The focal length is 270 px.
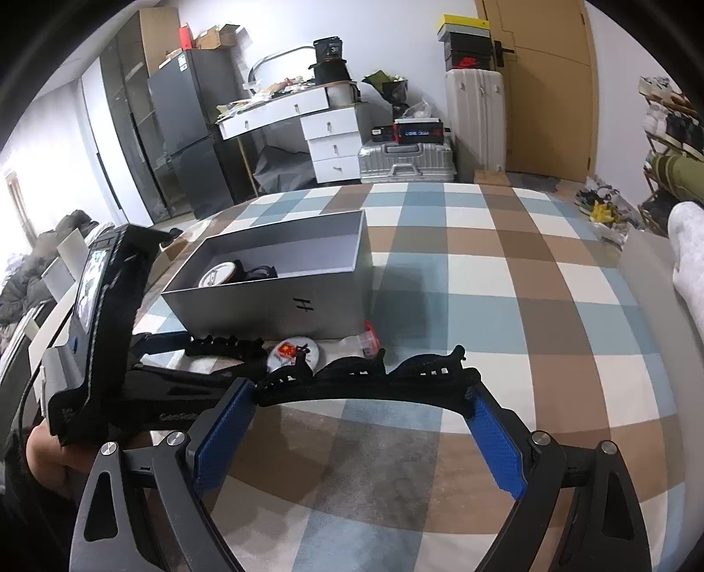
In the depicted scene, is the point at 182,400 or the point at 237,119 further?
the point at 237,119

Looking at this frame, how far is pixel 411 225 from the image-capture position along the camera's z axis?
0.330 meters

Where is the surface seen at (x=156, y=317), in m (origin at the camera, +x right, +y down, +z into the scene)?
(-0.267, 0.016, 0.283)

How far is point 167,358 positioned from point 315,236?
20.0 centimetres

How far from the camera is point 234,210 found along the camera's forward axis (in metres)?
0.502

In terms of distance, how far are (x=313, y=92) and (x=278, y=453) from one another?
5.397 ft

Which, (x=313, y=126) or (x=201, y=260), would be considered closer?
(x=201, y=260)

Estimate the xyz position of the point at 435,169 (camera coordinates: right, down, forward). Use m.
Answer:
(0.367, -0.660, 1.160)

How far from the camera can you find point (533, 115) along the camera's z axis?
1.234 m

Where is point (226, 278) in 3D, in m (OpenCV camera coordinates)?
(-0.116, -0.023, 0.215)

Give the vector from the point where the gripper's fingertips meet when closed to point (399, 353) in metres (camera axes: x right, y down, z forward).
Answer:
(0.028, -0.001, 0.065)

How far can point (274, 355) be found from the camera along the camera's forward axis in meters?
0.201

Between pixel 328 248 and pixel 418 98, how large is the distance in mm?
1769

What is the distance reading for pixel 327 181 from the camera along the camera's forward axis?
160.1 cm

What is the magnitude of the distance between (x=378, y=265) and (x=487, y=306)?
0.118 m

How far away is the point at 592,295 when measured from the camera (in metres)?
0.195

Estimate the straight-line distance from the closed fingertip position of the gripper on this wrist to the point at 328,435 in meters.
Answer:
0.057

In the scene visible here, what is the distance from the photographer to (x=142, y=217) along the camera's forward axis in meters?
2.105

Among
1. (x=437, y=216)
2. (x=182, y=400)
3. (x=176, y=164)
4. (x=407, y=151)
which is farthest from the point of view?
(x=176, y=164)

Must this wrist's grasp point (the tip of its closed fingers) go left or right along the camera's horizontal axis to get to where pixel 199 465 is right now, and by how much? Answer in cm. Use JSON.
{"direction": "left", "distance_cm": 4.8}

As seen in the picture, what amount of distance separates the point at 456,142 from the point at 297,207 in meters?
1.189

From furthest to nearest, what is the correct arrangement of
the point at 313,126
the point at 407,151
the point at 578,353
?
the point at 313,126 → the point at 407,151 → the point at 578,353

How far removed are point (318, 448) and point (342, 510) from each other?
4.3 centimetres

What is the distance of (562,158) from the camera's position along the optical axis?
1.364 meters

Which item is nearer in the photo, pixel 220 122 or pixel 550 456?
pixel 550 456

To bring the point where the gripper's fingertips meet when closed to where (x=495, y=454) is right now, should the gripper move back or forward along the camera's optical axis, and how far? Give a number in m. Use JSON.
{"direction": "back", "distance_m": 0.057}

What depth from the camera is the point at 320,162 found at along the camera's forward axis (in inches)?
59.11
